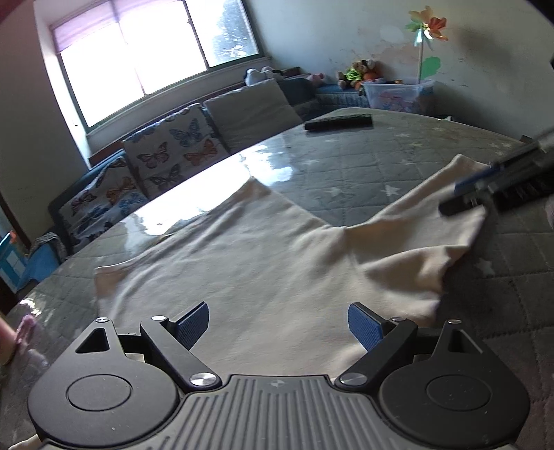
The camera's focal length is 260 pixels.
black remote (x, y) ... <339, 122>
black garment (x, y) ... not in the image
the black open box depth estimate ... black open box not visible
